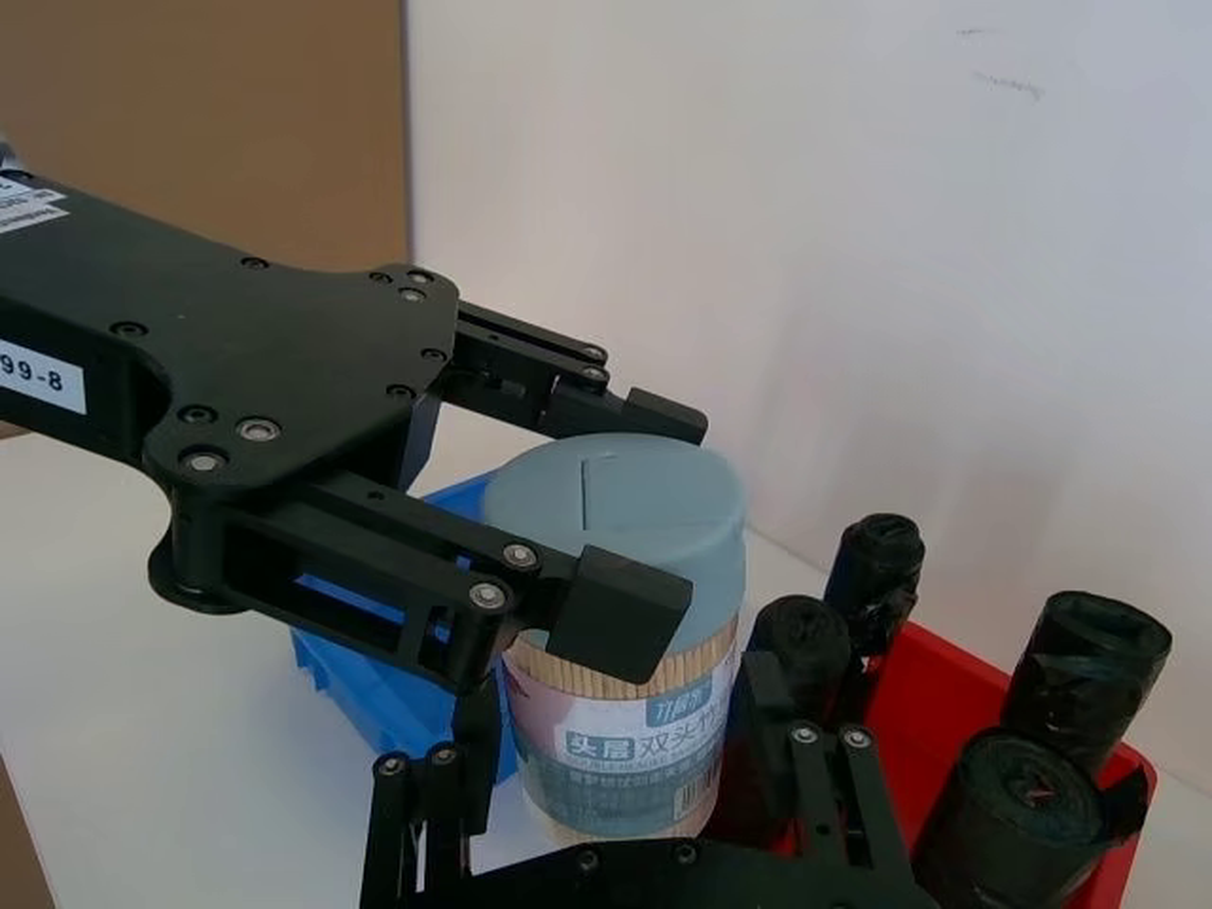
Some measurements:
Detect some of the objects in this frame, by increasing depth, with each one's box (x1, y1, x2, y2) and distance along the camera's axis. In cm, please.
black plastic bag roll: [913, 729, 1148, 909]; 22.3 cm
black plastic bag roll: [748, 595, 850, 723]; 27.9 cm
black plastic bag roll: [1002, 591, 1172, 776]; 29.6 cm
blue plastic basket: [292, 475, 517, 782]; 34.9 cm
black plastic bag roll: [824, 513, 926, 657]; 35.0 cm
red plastic basket: [867, 623, 1157, 909]; 42.7 cm

